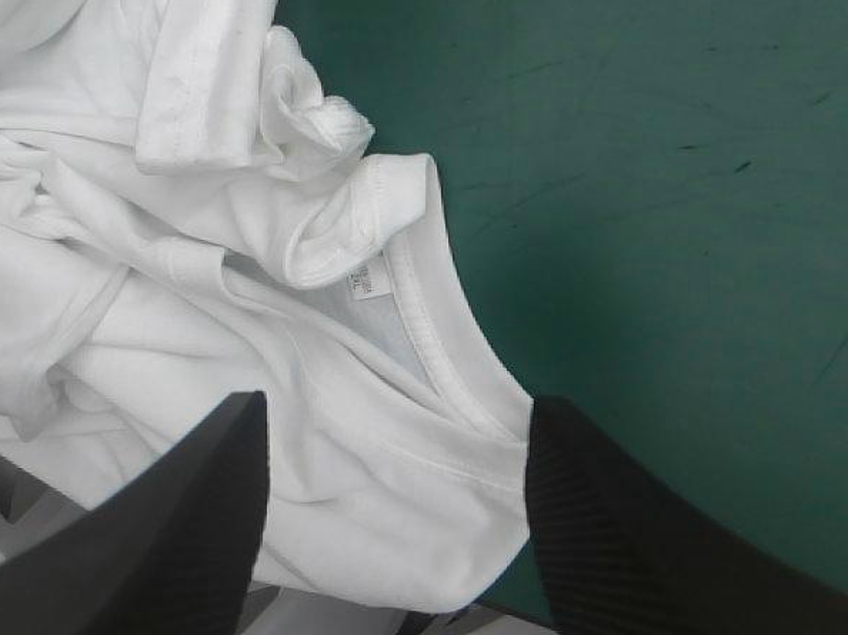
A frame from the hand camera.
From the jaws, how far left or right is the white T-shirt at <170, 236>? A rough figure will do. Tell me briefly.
Should be 3 inches to the left.
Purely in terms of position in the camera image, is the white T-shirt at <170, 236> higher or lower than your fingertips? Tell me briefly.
The white T-shirt at <170, 236> is higher in the camera image.
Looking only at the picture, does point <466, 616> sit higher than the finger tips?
No.
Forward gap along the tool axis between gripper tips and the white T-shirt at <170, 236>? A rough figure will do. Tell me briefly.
Roughly 6 inches.
